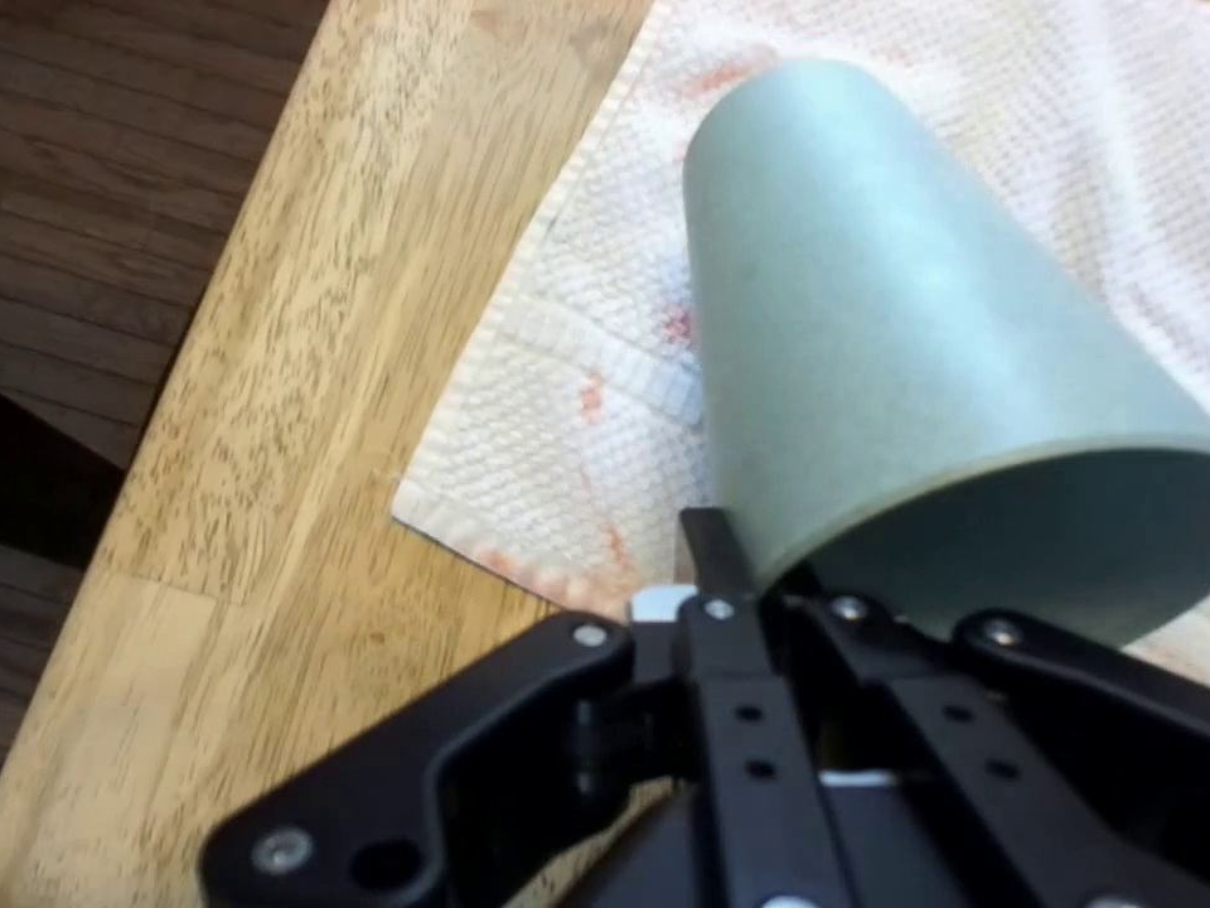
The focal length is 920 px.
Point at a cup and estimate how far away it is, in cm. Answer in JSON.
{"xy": [925, 289], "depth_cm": 14.3}
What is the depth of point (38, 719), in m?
0.233
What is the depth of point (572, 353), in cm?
25.8
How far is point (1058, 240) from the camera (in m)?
0.271
